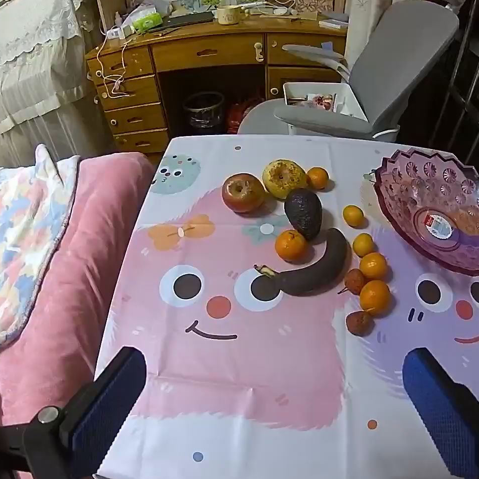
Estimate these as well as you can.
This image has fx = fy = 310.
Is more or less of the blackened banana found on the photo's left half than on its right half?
less
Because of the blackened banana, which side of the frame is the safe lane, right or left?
left
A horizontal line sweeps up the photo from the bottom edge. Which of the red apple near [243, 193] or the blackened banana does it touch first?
the blackened banana
